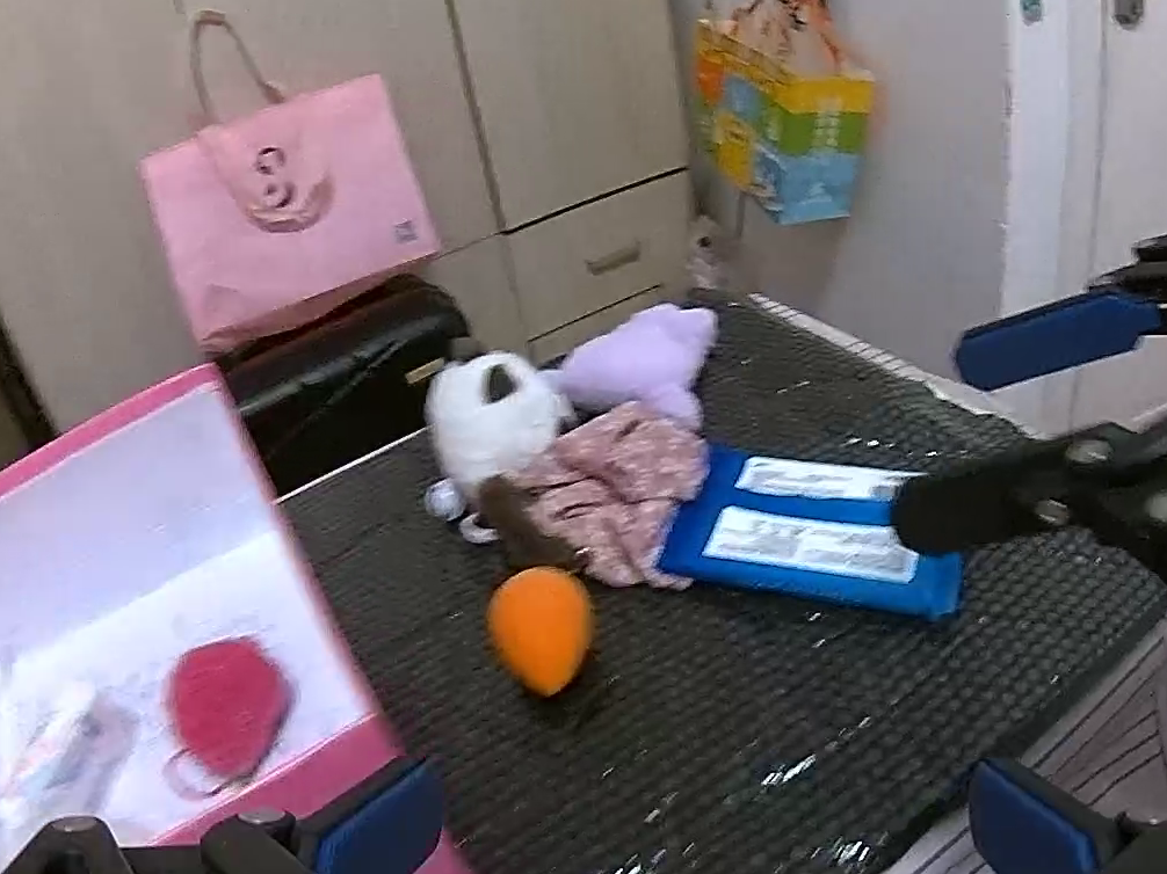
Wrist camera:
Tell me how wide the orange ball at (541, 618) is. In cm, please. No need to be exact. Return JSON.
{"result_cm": 5}
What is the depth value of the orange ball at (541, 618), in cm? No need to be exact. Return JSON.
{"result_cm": 33}
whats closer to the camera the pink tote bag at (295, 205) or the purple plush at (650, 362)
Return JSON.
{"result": "purple plush"}
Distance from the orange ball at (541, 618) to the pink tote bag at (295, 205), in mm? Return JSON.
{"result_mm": 818}
